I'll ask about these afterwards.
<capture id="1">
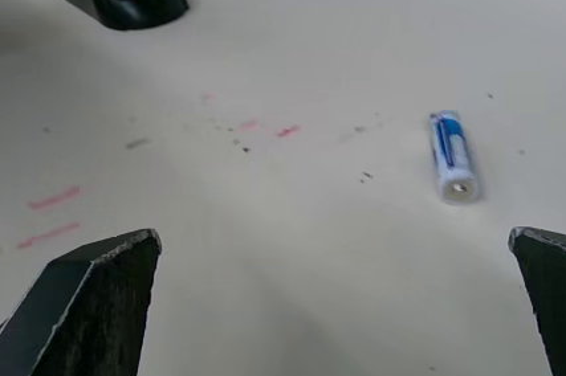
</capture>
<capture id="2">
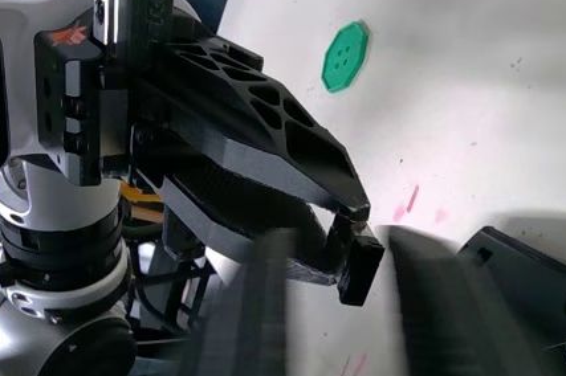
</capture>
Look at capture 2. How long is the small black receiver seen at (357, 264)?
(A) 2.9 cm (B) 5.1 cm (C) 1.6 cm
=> C
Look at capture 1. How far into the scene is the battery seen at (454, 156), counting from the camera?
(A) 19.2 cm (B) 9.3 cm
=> A
